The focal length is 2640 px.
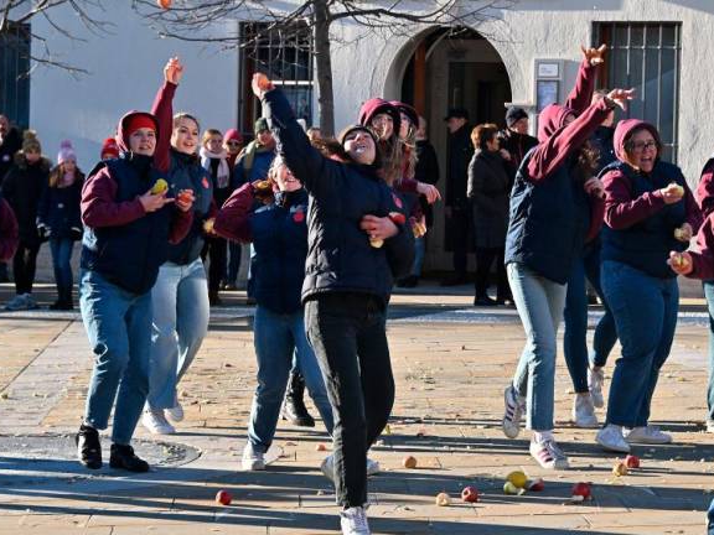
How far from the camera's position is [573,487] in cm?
1273

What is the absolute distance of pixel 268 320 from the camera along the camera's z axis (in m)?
13.6

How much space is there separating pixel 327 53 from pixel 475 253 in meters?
5.06

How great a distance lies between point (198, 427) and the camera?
51.7 ft

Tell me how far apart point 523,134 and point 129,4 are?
996cm

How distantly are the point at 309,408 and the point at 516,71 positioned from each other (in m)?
14.0

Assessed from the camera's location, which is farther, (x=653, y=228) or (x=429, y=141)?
(x=429, y=141)

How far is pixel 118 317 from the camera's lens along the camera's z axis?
13.4 metres

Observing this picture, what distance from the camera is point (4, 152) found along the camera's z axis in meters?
29.7

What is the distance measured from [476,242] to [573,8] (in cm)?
432

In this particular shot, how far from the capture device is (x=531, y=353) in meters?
13.8

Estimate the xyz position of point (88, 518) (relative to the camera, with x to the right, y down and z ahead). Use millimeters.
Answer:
(-1202, 1124, 11838)

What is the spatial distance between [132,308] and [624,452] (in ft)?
9.16

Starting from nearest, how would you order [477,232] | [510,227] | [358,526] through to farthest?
[358,526]
[510,227]
[477,232]

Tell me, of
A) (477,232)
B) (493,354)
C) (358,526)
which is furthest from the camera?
(477,232)

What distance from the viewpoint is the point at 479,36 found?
107 ft

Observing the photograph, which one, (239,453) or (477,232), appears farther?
(477,232)

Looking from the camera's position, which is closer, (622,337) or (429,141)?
(622,337)

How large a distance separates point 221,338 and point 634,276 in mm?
8971

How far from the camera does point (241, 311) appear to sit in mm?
26527

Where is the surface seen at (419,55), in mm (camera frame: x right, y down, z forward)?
(771, -2618, 32510)

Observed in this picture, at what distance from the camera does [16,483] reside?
43.0 feet

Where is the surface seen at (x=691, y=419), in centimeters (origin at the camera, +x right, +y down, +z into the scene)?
(204, 93, 1612)
